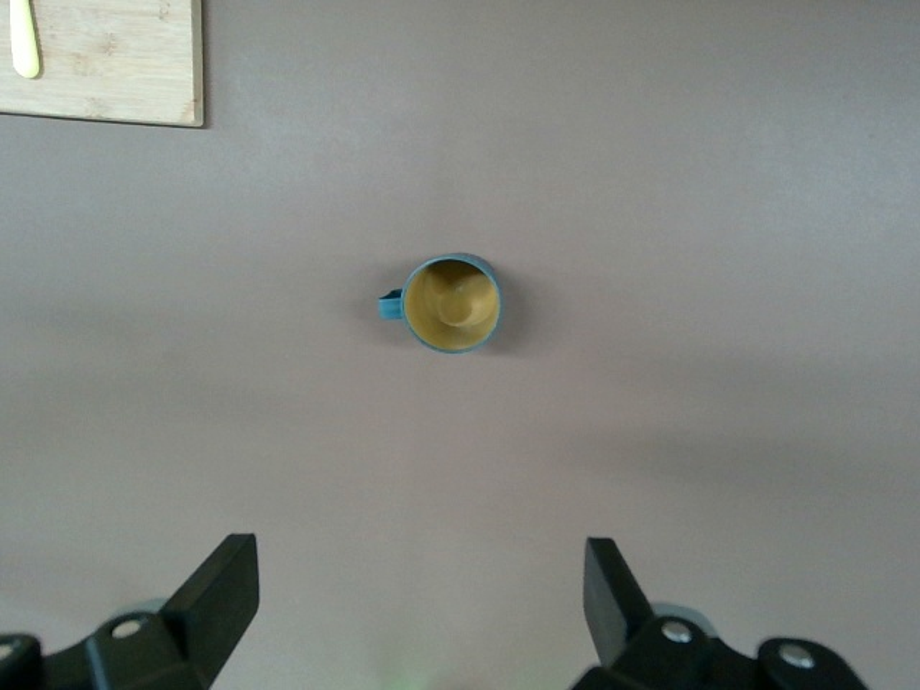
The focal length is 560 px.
Operator: Whether the handle located at x=391, y=302 is to the gripper's right.
Robot: no
Operator: Is the cup positioned less than 90 cm from the arm's fingertips?
Robot: yes
Operator: Tell me how much farther the gripper must advance to line up with the handle located at x=391, y=302. Give it in centimetres.
Robot: 32.1
Operator: To aim straight at the handle located at x=391, y=302, how far up or down in the tool frame should the gripper travel (centimetres)? Use signs: + is up.
Robot: 6.1
